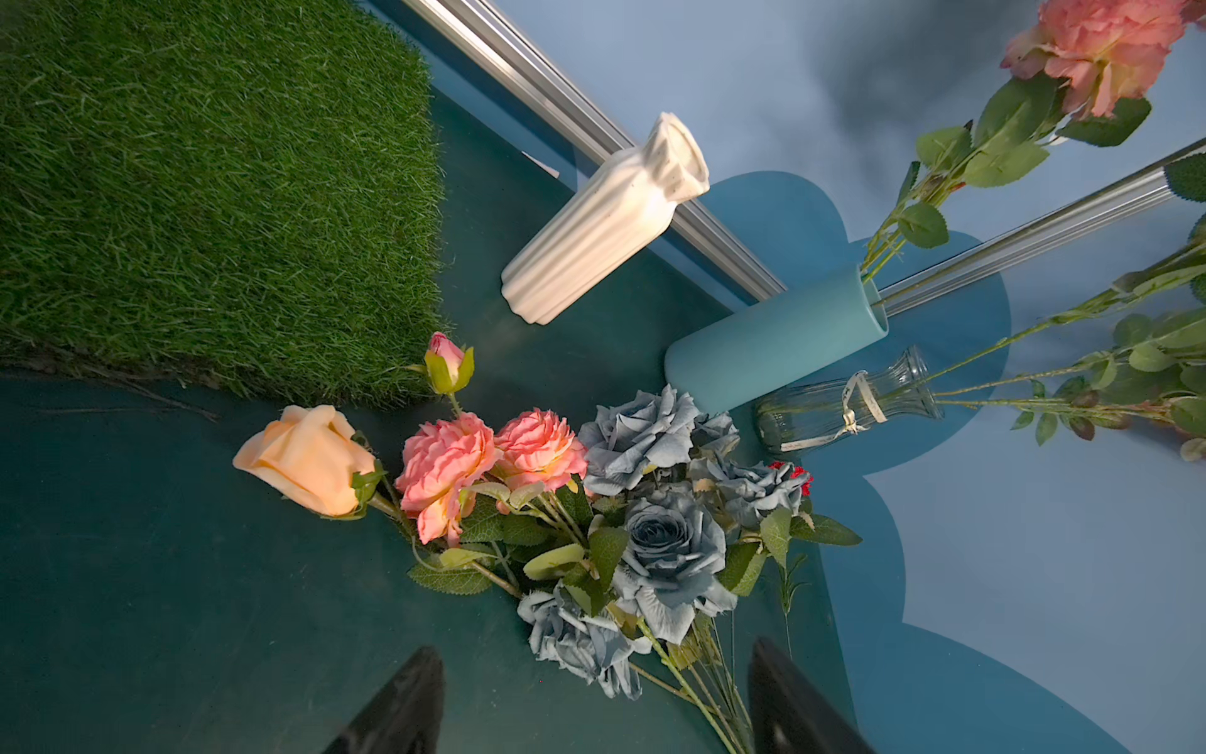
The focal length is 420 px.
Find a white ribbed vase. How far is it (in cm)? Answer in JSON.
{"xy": [622, 210], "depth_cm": 27.2}
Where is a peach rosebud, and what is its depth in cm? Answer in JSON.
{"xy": [303, 453], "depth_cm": 19.3}
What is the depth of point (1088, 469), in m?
0.517
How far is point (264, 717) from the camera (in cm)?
19.1
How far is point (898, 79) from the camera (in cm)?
41.4
